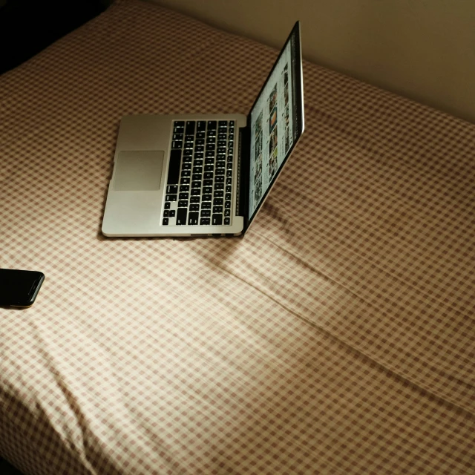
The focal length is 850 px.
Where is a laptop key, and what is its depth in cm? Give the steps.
Pixel: (174, 167)
Edge pixels: (172, 184), (176, 150)
Apparent size = √((176 − 172)² + (184 − 150)²) = 34 px
Real size ≈ 5.8 cm
Depth = focal length × real size ÷ apparent size = 850 × 5.8 ÷ 34 = 145.0 cm
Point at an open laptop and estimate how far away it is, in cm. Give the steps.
Pixel: (205, 161)
Edge pixels: (102, 229), (302, 97)
Apparent size = √((302 − 102)² + (229 − 97)²) = 240 px
Real size ≈ 39.6 cm
Depth = focal length × real size ÷ apparent size = 850 × 39.6 ÷ 240 = 140.2 cm
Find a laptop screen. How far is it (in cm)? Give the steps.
Pixel: (276, 121)
Edge pixels: (249, 220), (298, 23)
Apparent size = √((298 − 249)² + (220 − 23)²) = 203 px
Real size ≈ 31.8 cm
Depth = focal length × real size ÷ apparent size = 850 × 31.8 ÷ 203 = 133.2 cm
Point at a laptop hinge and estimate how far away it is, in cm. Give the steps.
Pixel: (243, 173)
Edge pixels: (244, 127), (244, 226)
Apparent size = 226 − 127 = 99 px
Real size ≈ 16.6 cm
Depth = focal length × real size ÷ apparent size = 850 × 16.6 ÷ 99 = 142.5 cm
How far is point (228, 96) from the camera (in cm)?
155.8
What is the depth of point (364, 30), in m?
1.569
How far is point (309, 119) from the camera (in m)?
1.527
